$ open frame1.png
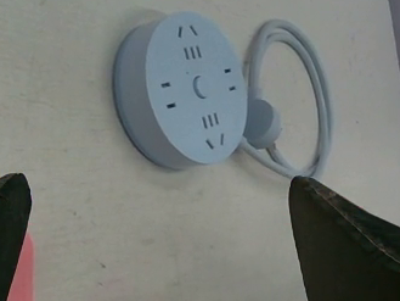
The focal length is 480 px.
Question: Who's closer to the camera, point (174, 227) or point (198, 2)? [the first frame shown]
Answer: That's point (174, 227).

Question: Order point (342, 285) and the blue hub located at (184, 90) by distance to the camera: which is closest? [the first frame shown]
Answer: It's point (342, 285).

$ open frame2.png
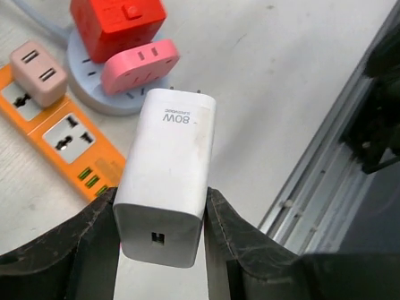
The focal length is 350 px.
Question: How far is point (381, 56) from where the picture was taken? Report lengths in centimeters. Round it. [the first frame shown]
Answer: Maybe 67 centimeters.

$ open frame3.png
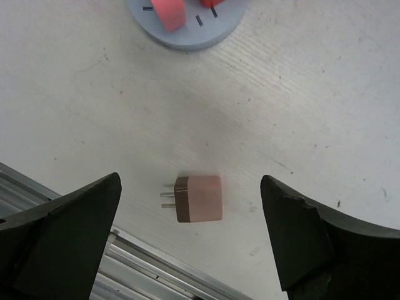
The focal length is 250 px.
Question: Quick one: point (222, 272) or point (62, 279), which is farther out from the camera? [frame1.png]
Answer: It's point (222, 272).

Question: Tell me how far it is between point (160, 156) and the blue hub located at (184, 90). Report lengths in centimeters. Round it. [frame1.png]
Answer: Just about 4 centimeters.

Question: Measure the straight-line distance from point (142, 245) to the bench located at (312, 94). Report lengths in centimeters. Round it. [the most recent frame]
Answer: Just about 24 centimeters.

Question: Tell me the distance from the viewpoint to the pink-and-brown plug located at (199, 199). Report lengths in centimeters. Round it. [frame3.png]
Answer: 23 centimeters from the camera.

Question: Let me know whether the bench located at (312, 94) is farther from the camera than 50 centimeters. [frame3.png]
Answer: no

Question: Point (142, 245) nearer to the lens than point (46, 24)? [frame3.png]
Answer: no

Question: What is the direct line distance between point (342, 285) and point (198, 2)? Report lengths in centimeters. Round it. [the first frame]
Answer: My estimate is 30 centimeters.

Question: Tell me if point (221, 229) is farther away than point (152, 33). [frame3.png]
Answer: yes

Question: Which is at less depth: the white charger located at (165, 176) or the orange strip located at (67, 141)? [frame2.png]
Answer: The white charger, by the look of it.

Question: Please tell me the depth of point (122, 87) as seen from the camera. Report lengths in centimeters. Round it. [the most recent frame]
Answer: Roughly 23 centimeters from the viewpoint.

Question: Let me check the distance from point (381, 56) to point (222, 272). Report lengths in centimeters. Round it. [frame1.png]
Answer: I'd say 45 centimeters.

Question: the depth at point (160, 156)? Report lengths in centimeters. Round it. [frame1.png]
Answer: Its depth is about 30 centimeters.

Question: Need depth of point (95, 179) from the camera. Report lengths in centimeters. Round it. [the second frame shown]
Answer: Close to 31 centimeters.

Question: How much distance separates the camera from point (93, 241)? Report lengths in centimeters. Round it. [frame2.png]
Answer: 9 centimeters.

